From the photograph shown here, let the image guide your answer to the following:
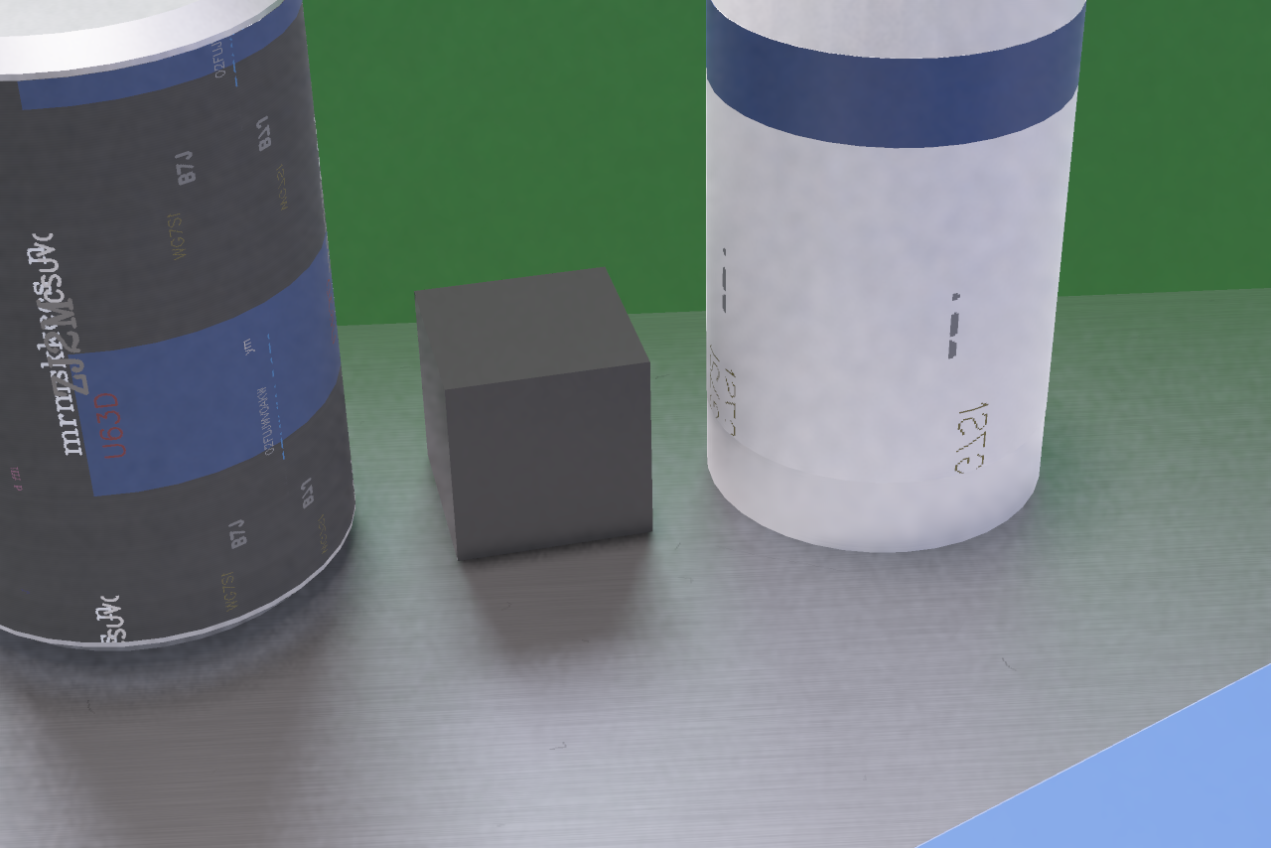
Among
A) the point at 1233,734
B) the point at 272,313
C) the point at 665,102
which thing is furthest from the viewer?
the point at 665,102

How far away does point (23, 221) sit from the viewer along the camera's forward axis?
315 millimetres

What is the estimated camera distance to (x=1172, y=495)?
396 millimetres

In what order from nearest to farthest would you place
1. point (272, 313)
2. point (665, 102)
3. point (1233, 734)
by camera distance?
1. point (1233, 734)
2. point (272, 313)
3. point (665, 102)

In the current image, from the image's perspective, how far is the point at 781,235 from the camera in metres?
0.356

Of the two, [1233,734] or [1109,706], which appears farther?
[1109,706]

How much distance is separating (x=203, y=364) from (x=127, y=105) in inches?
1.79

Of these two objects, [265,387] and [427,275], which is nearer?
[265,387]

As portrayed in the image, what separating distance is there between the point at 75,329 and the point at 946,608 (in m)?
0.152

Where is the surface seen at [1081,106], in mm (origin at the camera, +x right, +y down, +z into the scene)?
(153, -109, 740)

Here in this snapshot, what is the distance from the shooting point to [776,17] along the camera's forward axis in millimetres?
337

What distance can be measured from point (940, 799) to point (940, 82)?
110 millimetres

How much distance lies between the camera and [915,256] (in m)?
0.350

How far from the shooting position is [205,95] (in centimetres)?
31.6

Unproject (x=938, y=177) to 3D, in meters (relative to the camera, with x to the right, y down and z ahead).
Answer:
(0.048, -0.039, 0.343)

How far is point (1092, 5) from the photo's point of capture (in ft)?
2.364

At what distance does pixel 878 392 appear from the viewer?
365 millimetres

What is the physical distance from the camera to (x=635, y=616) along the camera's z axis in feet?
1.208

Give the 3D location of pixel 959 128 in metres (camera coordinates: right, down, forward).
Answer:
(0.051, -0.047, 0.339)

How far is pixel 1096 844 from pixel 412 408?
19.7 centimetres

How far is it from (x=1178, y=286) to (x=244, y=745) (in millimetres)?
519

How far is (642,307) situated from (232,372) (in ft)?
1.445

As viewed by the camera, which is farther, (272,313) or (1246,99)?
(1246,99)
